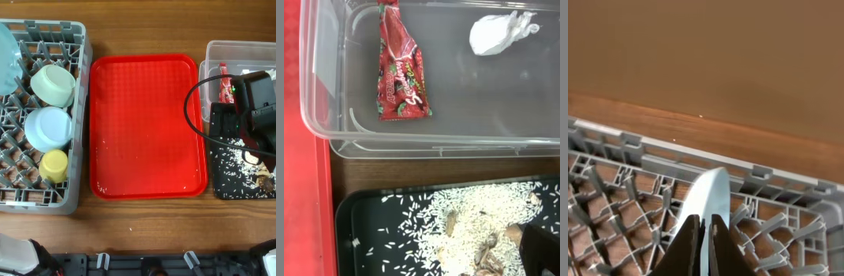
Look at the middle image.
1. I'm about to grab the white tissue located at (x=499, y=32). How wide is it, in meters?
roughly 0.033m
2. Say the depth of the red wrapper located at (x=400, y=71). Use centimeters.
It's about 26.7cm away.
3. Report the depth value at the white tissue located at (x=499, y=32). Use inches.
Close to 10.3in.
